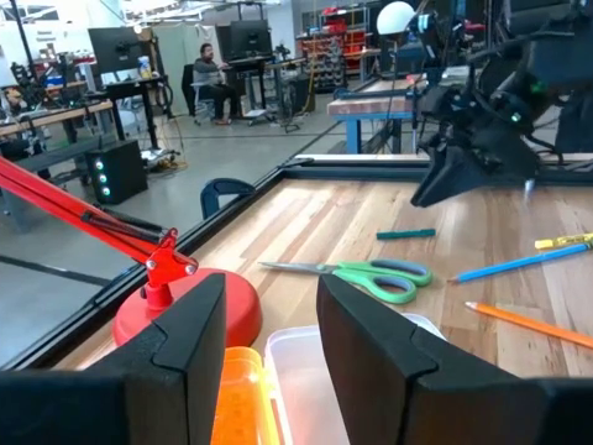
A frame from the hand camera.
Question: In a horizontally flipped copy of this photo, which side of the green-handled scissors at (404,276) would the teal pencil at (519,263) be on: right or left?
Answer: left

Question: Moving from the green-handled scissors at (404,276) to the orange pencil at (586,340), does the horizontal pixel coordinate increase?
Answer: yes

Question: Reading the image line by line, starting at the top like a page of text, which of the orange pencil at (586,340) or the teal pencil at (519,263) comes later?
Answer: the orange pencil

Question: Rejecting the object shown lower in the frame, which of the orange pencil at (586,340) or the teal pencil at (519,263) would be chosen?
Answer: the teal pencil

